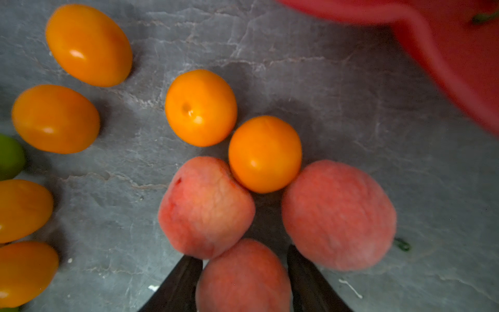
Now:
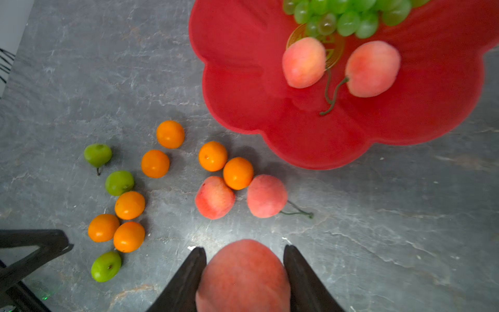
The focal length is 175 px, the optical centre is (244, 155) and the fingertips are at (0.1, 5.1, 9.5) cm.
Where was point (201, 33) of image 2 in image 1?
out of view
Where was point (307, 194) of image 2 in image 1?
[402, 199]
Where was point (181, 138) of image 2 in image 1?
[120, 63]
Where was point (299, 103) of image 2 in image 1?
out of view
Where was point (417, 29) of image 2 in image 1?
out of view
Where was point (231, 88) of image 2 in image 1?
out of view
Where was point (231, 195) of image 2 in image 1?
[248, 205]
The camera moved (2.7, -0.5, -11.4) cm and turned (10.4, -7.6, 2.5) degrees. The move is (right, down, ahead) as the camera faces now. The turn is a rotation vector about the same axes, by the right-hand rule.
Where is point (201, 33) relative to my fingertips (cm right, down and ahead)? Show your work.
Same point in image 1: out of view, so can't triangulate
Estimated depth: about 18.5 cm
Right of the camera: about -4.5 cm
Down from the camera: about -12.0 cm
Offset = (right, down, depth) - fingertips = (-4.5, -12.0, 18.5) - (0.1, 5.1, 9.5) = (-4.6, -17.1, 9.0) cm
If I closed now, would that point be between the fingertips? no
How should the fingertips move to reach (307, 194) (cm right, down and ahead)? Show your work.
Same point in image 1: (402, 199)
Lens distortion: small
With the camera's turn undone = (402, 199) rotated by (-10.4, 7.6, -2.5) degrees = (467, 235)
Disparity in x = 467 - 307 = 160 px
Pixels from centre = 467 - 244 = 223 px
Depth = (focal length * move right - pixels from centre * move ahead) / disparity = (175 * 2.7 - 223 * (-11.4)) / 160 = (472.5 - (-2542.2)) / 160 = 3014.7 / 160 = 18.8 cm
Right of the camera: about 6.8 cm
Down from the camera: about 3.9 cm
Offset = (right, down, depth) - fingertips = (6.8, 3.9, 18.8) - (0.1, 5.1, 9.5) = (6.7, -1.2, 9.3) cm
If I closed now, would that point be between the fingertips? no
